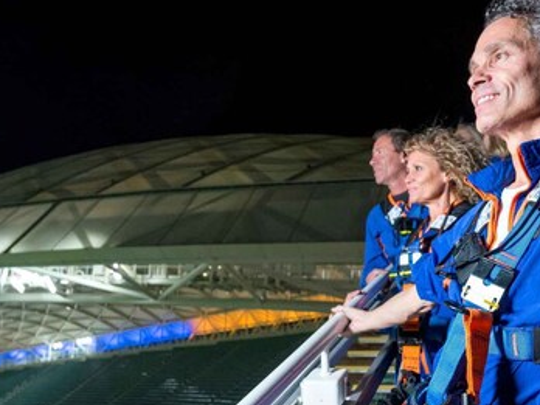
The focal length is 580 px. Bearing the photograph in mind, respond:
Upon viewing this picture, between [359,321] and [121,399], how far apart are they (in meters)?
20.2

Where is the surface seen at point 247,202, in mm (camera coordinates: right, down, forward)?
(-447, 62, 12056)

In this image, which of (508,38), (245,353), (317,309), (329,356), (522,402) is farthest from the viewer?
(245,353)

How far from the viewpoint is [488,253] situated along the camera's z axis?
1407mm

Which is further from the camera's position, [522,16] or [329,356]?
[329,356]

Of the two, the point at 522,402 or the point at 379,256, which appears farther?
the point at 379,256

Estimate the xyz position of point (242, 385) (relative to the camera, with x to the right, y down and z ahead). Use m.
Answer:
(-0.79, 5.43, 16.52)

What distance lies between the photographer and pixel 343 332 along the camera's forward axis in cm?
260

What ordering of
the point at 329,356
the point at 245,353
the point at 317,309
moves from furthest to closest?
the point at 245,353
the point at 317,309
the point at 329,356

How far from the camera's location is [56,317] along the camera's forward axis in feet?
80.1

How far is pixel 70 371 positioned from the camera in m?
25.9

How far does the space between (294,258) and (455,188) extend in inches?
301

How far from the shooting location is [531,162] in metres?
1.47

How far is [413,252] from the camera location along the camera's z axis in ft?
10.7

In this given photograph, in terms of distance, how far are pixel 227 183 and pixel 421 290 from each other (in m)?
11.6

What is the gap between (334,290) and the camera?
14525 millimetres

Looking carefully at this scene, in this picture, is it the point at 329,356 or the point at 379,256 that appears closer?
the point at 329,356

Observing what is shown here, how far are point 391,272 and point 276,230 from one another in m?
7.34

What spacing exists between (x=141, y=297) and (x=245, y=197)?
497 cm

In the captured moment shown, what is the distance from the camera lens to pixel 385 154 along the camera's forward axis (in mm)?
4377

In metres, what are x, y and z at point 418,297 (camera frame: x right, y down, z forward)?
(0.52, 0.34, 2.00)

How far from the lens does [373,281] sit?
355 centimetres

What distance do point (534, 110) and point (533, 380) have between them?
70cm
